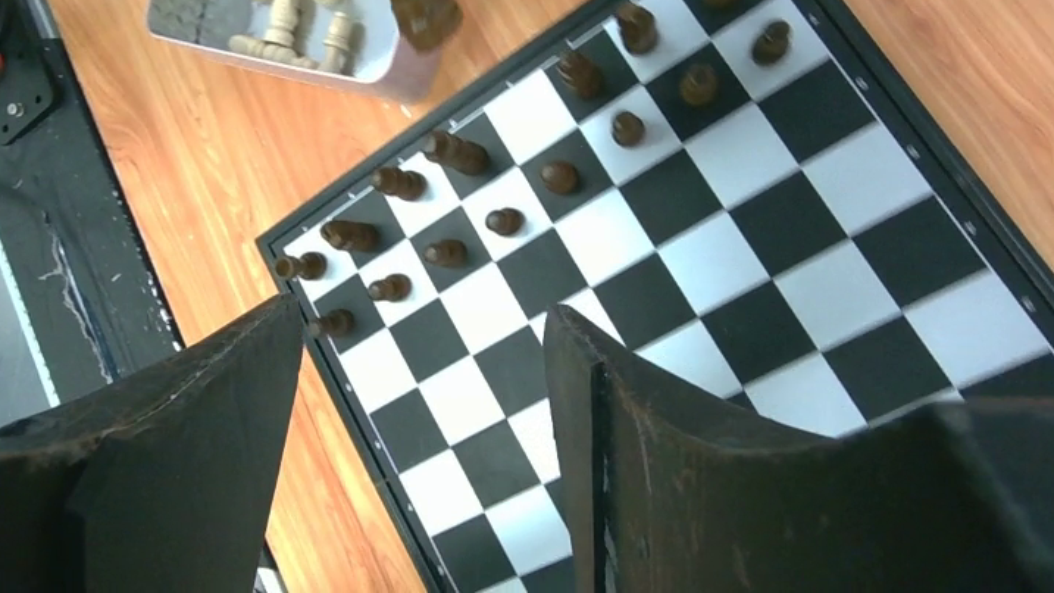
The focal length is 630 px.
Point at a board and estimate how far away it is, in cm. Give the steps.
Location: (787, 246)
Edges: (391, 510), (936, 123)
Apparent span = sqrt((936 - 391)^2 + (510 - 123)^2) = 668 px
Actual span ≈ 31.5 cm
Depth = focal length * actual span / apparent span = 630 * 31.5 / 668 = 29.7 cm
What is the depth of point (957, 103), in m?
0.273
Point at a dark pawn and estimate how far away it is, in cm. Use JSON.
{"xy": [626, 125], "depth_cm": 28.6}
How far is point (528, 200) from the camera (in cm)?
31.9
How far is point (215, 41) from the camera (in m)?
0.412
